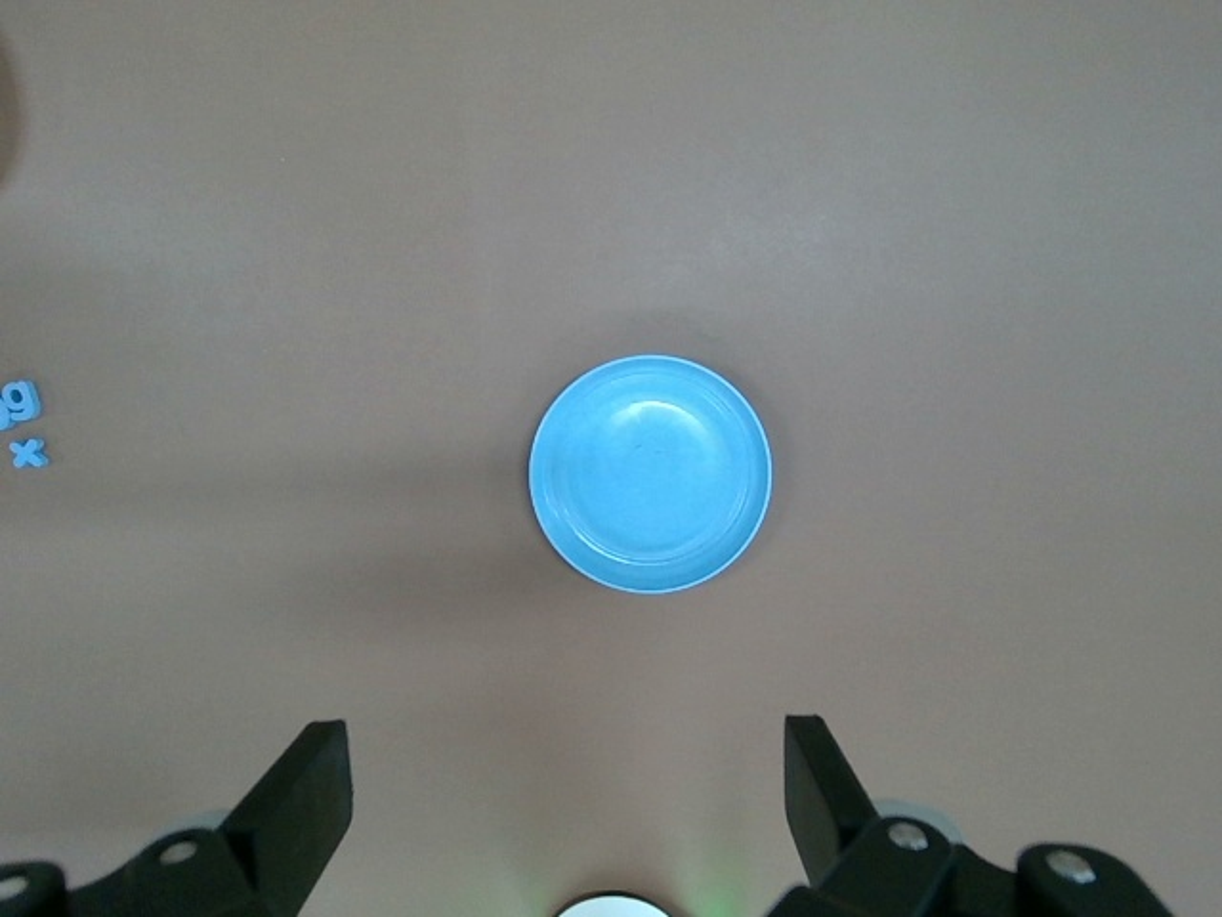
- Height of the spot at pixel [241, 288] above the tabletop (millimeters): 0
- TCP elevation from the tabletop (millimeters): 462
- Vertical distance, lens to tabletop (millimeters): 613
